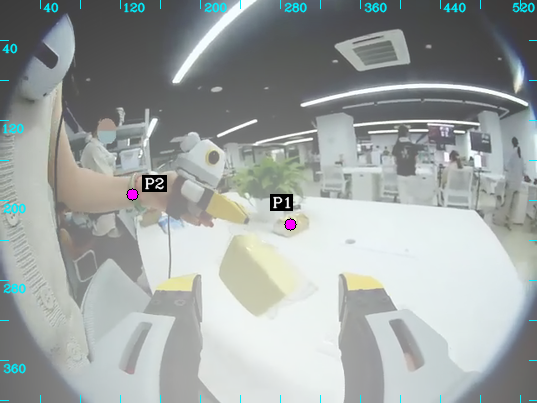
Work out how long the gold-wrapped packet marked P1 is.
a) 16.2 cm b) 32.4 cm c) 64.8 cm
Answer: a
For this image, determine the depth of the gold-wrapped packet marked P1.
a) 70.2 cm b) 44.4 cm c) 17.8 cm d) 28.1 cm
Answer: a
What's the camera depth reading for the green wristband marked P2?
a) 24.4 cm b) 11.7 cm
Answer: a
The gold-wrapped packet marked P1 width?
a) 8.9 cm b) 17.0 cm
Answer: a
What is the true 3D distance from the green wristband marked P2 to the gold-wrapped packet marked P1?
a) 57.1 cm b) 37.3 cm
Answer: a
